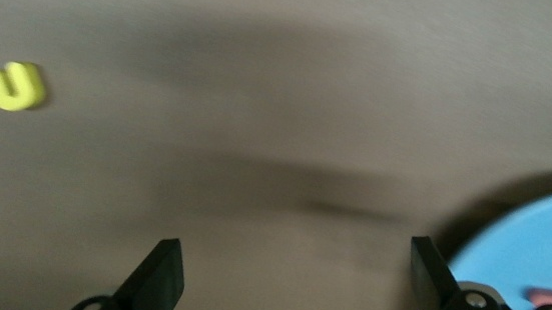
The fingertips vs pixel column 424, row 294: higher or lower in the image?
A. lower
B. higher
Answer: B.
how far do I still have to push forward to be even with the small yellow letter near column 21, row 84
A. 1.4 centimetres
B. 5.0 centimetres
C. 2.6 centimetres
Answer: B.
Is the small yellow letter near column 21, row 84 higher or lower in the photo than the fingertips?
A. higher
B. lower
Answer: A.
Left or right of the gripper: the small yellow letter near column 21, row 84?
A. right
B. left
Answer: B.
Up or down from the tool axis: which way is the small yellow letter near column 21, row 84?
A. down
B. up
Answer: B.
